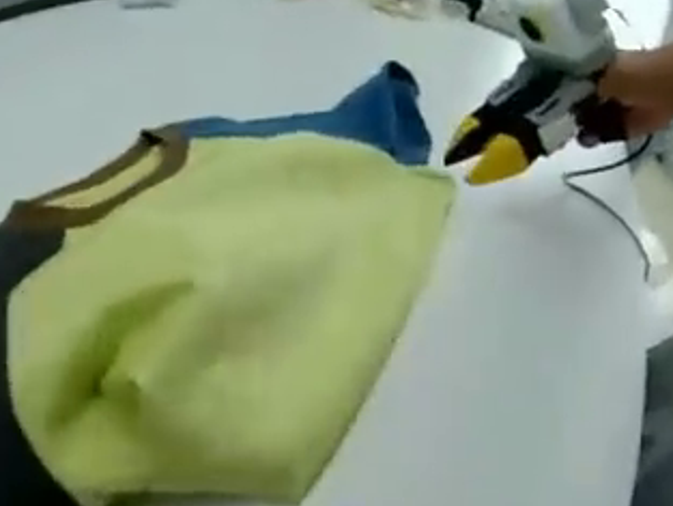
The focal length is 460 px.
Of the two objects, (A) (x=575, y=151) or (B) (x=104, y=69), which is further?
(A) (x=575, y=151)

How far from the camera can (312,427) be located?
16.4cm

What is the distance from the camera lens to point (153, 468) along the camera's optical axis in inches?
4.98

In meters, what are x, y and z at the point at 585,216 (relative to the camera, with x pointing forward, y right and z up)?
(0.415, 0.255, 0.045)

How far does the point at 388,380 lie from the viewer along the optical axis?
0.204 meters

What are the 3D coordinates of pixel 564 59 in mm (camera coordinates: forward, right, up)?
(300, 182, 152)

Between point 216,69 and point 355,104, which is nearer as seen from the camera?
point 355,104

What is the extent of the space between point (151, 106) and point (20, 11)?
2416mm

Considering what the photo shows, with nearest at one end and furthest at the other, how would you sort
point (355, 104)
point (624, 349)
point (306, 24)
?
point (624, 349), point (355, 104), point (306, 24)

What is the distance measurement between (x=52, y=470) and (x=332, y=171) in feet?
0.848

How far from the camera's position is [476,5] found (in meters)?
1.912

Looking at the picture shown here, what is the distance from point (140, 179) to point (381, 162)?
17.8 centimetres

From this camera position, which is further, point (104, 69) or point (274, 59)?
point (274, 59)

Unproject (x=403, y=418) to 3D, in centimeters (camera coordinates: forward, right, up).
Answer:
(18.9, 3.1, -7.0)

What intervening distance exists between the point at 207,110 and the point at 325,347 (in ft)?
0.926

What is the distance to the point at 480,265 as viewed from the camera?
29.4 cm

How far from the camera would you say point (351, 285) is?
0.237 meters

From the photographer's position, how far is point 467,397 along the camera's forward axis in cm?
20.7

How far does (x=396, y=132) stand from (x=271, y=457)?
0.326 m

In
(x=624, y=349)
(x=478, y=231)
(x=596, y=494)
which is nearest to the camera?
(x=596, y=494)

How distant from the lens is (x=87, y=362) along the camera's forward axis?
0.133m

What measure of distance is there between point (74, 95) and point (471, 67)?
710 millimetres

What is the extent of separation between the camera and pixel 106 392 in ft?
0.431
